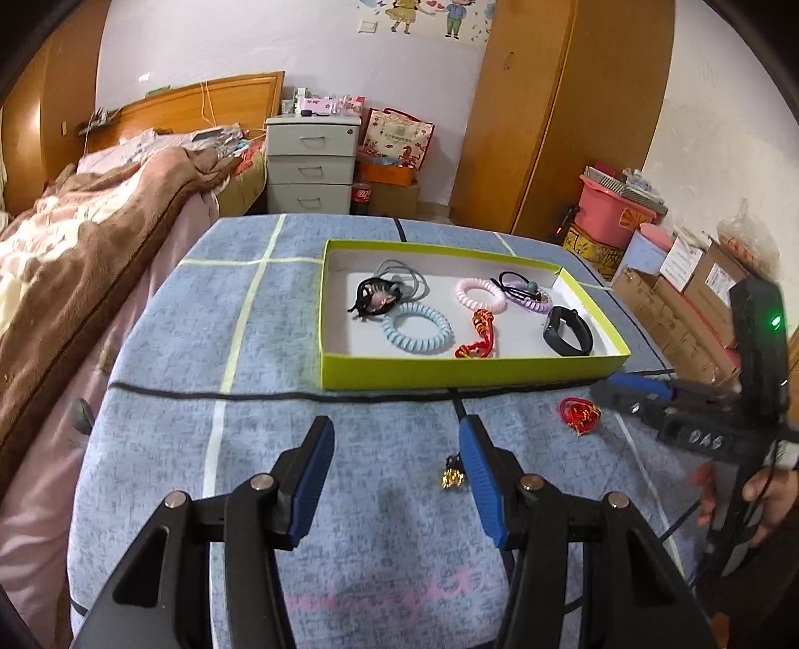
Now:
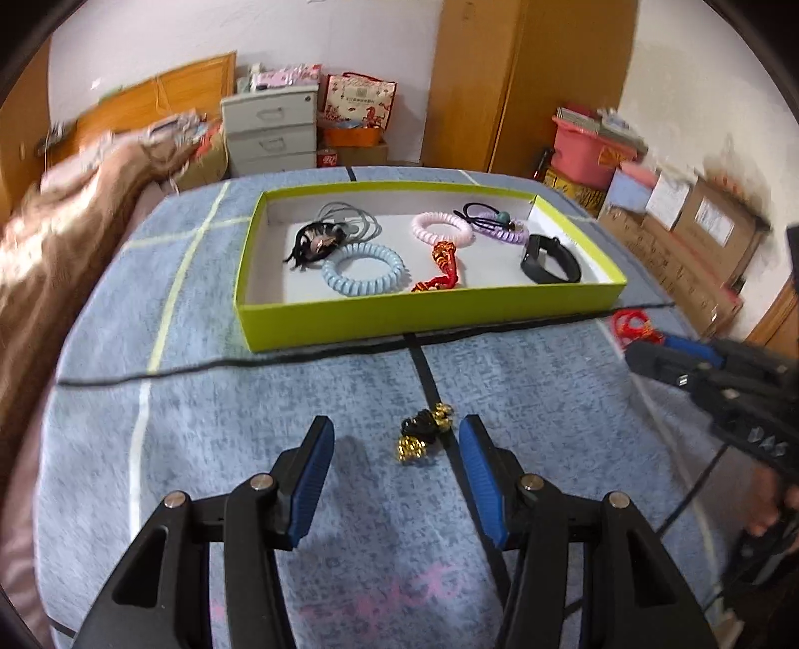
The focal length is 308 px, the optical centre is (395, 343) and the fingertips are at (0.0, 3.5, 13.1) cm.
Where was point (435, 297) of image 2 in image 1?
[476, 363]
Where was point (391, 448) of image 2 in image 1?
[437, 477]
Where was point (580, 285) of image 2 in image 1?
[591, 358]
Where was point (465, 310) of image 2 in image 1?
[498, 373]
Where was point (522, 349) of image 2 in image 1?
[538, 408]
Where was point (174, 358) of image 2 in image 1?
[247, 383]
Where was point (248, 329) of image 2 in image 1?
[327, 371]
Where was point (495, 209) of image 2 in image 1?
[525, 278]
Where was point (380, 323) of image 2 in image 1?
[431, 378]
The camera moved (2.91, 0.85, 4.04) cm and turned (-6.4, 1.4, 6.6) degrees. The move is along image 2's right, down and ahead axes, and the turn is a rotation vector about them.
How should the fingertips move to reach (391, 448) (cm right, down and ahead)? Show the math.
Match in image 1: (437, 477)
Lens distortion: too large to triangulate
Estimated depth ≈ 13.1 cm
Right of the camera = (x − centre x) × depth / focal length = (391 − 395) × 13.1 / 308 = -0.2 cm
Down from the camera = (y − centre y) × depth / focal length = (448 − 343) × 13.1 / 308 = 4.5 cm
Offset = (right, down, depth) − fingertips = (-0.2, 4.5, 13.1) − (0.0, 3.5, 13.1) = (-0.2, 1.0, 0.0) cm
Between the fingers? maybe
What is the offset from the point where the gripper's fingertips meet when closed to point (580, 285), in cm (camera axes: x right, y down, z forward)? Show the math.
Match in image 1: (591, 358)
Lens distortion: too large to triangulate
Estimated depth ≈ 17.6 cm
Right of the camera ≈ 12.4 cm
Down from the camera ≈ -3.9 cm
Offset = (right, down, depth) − fingertips = (12.4, -3.9, 17.6) − (0.0, 3.5, 13.1) = (12.4, -7.4, 4.5) cm
Between the fingers? no
